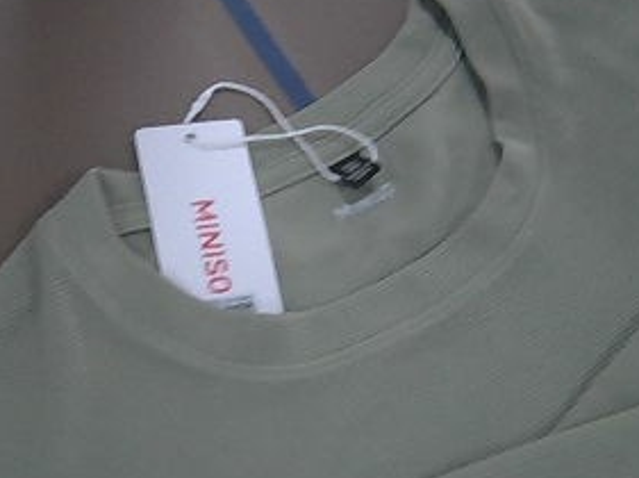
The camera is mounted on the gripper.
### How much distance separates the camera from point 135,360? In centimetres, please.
about 35.2 centimetres

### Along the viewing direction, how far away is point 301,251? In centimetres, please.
about 38.5 centimetres

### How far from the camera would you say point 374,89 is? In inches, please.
about 16.6 inches

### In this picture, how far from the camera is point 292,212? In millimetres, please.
about 391 millimetres

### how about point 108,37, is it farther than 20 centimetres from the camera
yes

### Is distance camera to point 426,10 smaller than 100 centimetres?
yes

